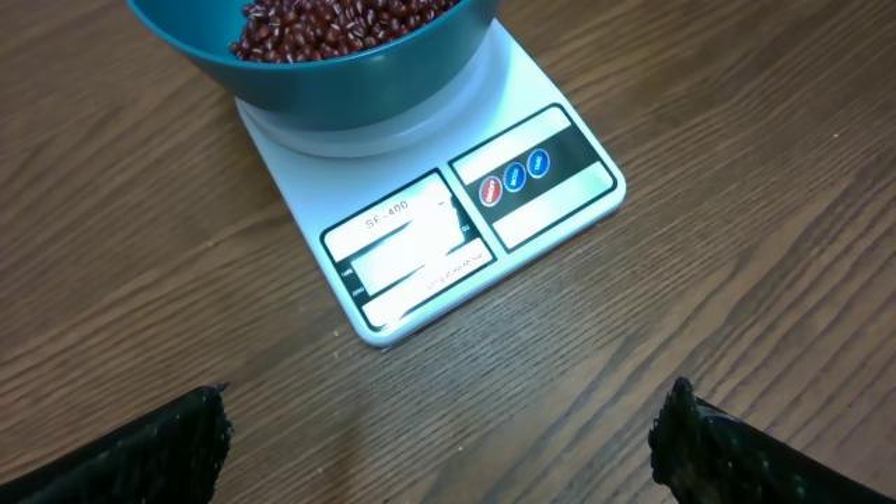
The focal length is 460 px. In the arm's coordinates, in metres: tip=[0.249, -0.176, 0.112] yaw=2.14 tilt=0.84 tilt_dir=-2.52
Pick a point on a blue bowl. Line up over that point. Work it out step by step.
Blue bowl: at (343, 93)
Where the gripper would land: (461, 425)
Gap right in the picture ≈ -0.042 m
Gap up in the picture ≈ 0.116 m
Picture right, in the arm's axes = (cos(yaw), sin(yaw)) = (cos(2.14), sin(2.14)) = (-0.539, 0.842)
Picture up, in the arm's axes = (-sin(yaw), cos(yaw)) = (-0.842, -0.539)
Move = gap right × picture right + gap up × picture up = -0.042 × (-0.539, 0.842) + 0.116 × (-0.842, -0.539) = (-0.075, -0.098) m
Target = tip + move = (0.249, -0.176) + (-0.075, -0.098) = (0.174, -0.274) m
Distance to move = √((-0.075)² + (-0.098)²) = 0.123 m
Lined up already (within 0.02 m)? 0.123 ≥ 0.02, so no
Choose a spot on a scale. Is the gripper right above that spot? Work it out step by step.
Scale: at (437, 195)
Where the gripper would land: (461, 425)
Gap right in the picture ≈ -0.011 m
Gap up in the picture ≈ 0.107 m
Picture right, in the arm's axes = (cos(yaw), sin(yaw)) = (cos(2.14), sin(2.14)) = (-0.539, 0.842)
Picture up, in the arm's axes = (-sin(yaw), cos(yaw)) = (-0.842, -0.539)
Move = gap right × picture right + gap up × picture up = -0.011 × (-0.539, 0.842) + 0.107 × (-0.842, -0.539) = (-0.084, -0.067) m
Target = tip + move = (0.249, -0.176) + (-0.084, -0.067) = (0.165, -0.243) m
Distance to move = √((-0.084)² + (-0.067)²) = 0.107 m
Lined up (within 0.02 m)? 0.107 ≥ 0.02, so no
